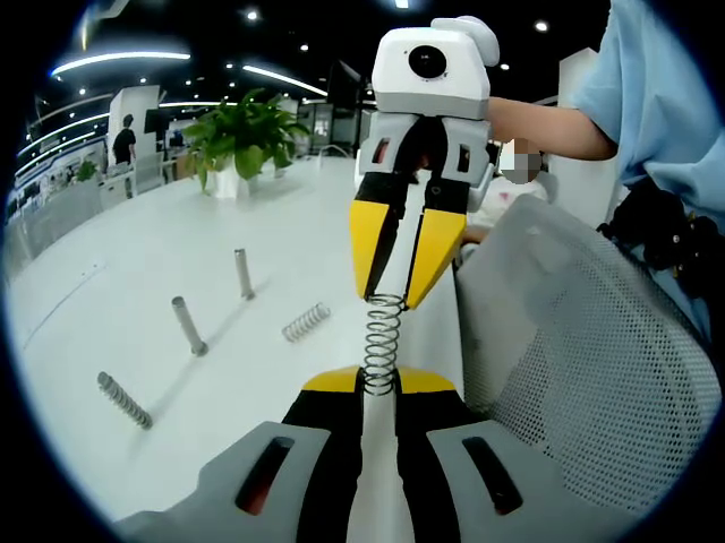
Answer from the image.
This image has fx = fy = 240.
Q1. Check whether the distance from the camera to pixel (299, 382) is below 9.8 cm.
A1. No

Q2. What's the depth to pixel (211, 188)? Reply in plain English.
A2. Approximately 55.7 cm.

Q3. How far is pixel (513, 253) from where the picture was taken? Reply in plain English.
A3. Close to 24.7 cm.

Q4. Pick the nearer of pixel (190, 134) and pixel (282, 315). Reply in plain English.
A4. I'd say pixel (282, 315).

Q5. Has pixel (444, 351) got more than 10 cm of space between it and the camera?
A5. Yes

